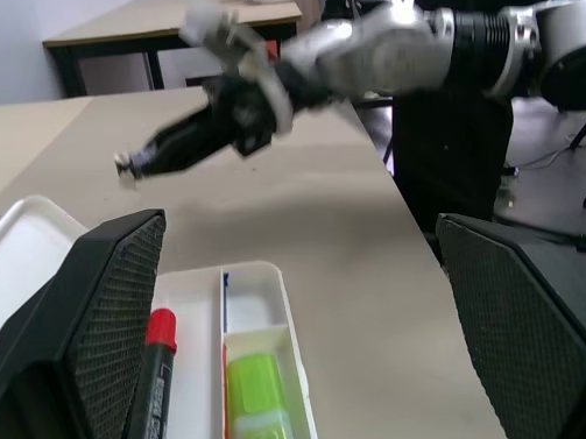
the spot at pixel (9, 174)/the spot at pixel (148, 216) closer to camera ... the spot at pixel (148, 216)
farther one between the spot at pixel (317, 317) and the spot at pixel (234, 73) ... the spot at pixel (234, 73)
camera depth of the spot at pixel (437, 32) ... 319 mm
